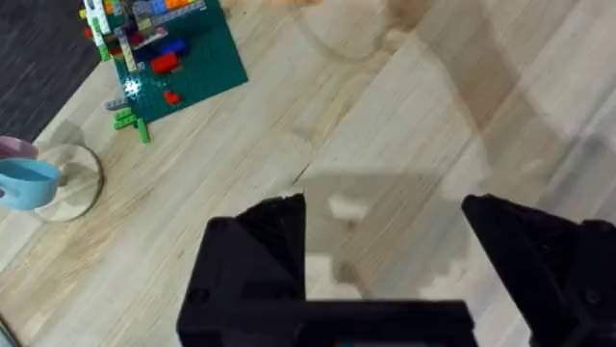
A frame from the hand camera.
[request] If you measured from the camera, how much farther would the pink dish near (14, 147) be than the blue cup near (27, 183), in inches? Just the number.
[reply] 2.1
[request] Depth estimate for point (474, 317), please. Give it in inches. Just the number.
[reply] 14.8
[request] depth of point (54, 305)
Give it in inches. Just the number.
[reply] 17.1
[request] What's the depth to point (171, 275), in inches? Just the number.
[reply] 16.6
